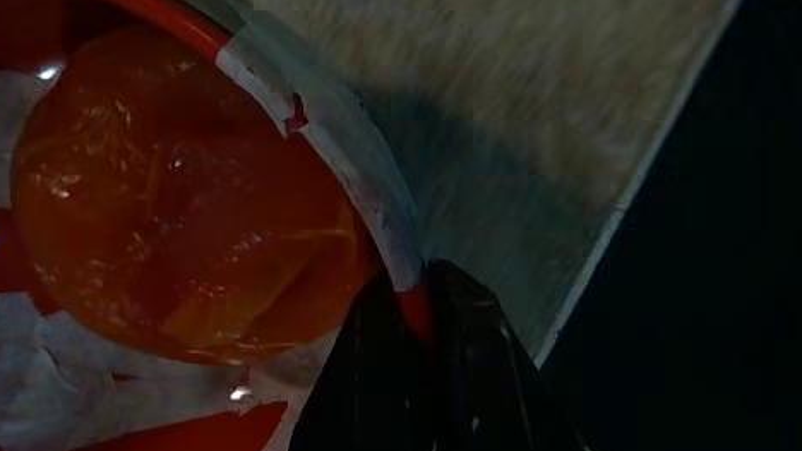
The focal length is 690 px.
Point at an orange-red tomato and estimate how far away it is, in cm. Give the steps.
Pixel: (194, 235)
Edge pixels: (38, 104), (318, 335)
Span in the image = √((318 - 38)² + (335 - 104)²) = 363 px
True span ≈ 6.2 cm
Distance = focal length · true span / span in the image = 690 · 6.2 / 363 = 11.8 cm
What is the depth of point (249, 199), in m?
0.109
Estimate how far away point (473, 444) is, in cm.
6.8
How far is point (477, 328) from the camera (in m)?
0.080
